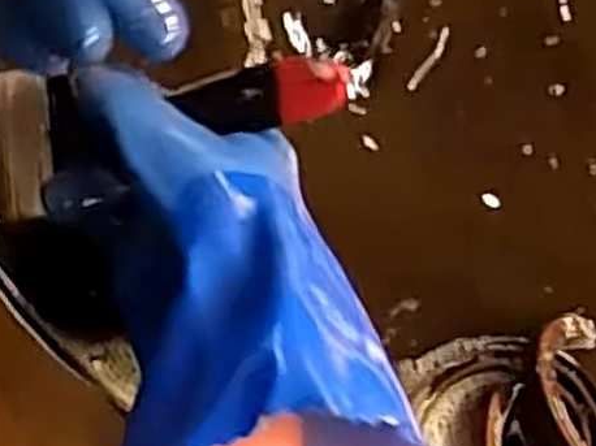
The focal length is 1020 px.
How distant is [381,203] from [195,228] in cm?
15.3

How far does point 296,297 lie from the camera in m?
0.320

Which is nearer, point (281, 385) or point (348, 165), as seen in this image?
point (281, 385)

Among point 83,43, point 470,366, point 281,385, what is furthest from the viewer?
point 470,366

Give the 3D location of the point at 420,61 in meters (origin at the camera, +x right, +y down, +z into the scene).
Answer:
(0.059, -0.078, 0.507)

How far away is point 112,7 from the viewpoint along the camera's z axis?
38.6cm

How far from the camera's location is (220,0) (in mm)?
495

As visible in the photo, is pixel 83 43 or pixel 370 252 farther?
pixel 370 252

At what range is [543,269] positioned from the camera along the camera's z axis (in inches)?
19.00

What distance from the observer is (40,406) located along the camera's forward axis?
71.9cm

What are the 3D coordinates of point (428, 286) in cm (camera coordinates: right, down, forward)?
(6.1, 3.0, 48.1)

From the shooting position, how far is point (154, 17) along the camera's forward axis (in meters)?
0.392

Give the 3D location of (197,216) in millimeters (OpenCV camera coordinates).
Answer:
(-36, -2, 357)

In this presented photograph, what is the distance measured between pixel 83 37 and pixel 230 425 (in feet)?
0.519

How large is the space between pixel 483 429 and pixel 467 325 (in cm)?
4.9

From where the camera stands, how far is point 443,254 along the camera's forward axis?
485 millimetres

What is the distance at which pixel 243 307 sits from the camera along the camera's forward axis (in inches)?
12.89

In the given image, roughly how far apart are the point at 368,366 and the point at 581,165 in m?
0.229

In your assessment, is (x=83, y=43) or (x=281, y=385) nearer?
(x=281, y=385)

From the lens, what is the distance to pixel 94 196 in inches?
16.36

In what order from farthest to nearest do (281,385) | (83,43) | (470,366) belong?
(470,366), (83,43), (281,385)

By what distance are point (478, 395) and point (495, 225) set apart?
0.081m

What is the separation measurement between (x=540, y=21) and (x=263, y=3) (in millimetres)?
137
